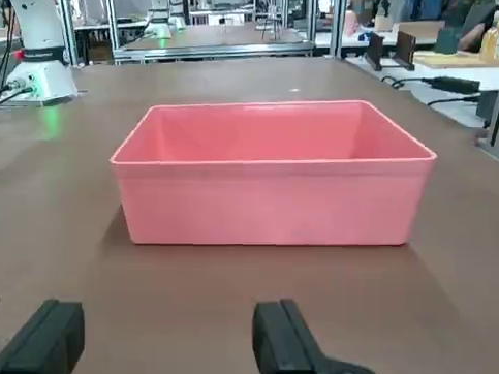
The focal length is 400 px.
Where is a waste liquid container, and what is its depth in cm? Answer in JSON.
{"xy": [270, 206], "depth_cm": 40.7}
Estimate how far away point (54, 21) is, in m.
1.090
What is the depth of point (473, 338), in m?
0.305
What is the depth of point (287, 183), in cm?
39.2
